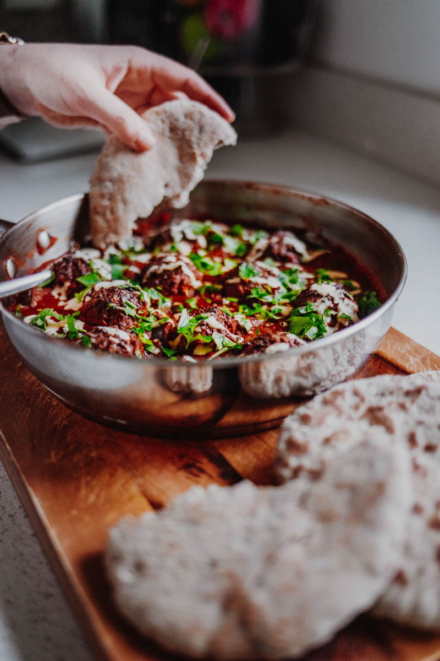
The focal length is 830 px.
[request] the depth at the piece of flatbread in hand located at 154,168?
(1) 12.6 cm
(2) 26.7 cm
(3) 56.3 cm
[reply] (3) 56.3 cm
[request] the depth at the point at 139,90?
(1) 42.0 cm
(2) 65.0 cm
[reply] (2) 65.0 cm
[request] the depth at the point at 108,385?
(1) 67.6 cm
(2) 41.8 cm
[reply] (2) 41.8 cm
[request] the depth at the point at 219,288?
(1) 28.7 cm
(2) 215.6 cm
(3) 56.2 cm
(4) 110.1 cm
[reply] (3) 56.2 cm
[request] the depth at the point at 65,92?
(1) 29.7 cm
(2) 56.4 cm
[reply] (2) 56.4 cm
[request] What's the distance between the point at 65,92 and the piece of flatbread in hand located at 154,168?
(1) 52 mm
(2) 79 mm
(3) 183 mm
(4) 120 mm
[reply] (2) 79 mm
